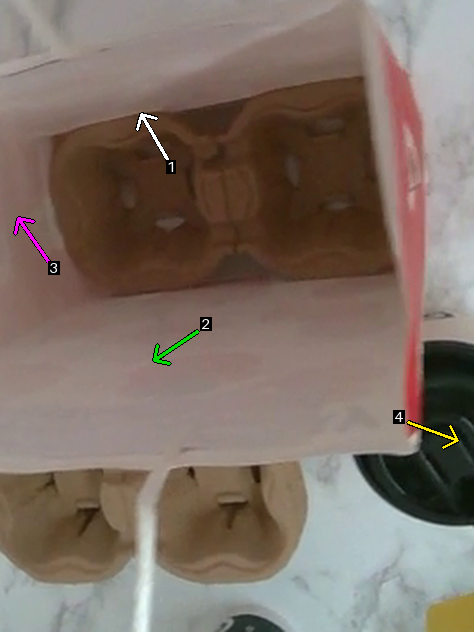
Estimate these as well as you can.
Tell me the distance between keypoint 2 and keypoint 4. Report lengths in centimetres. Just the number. 13.9
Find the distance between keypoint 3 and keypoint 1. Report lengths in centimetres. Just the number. 9.0
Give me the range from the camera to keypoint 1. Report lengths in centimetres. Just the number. 38.5
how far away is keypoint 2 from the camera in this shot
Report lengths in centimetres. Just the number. 28.9
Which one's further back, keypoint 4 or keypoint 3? keypoint 3
